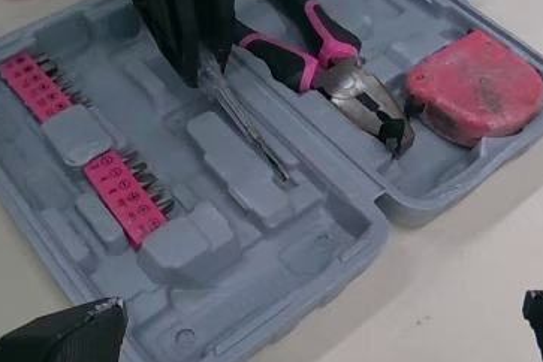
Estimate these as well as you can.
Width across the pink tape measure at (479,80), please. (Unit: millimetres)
I'd put it at 58 millimetres.
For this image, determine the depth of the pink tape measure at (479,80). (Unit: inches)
That's 11.2 inches.
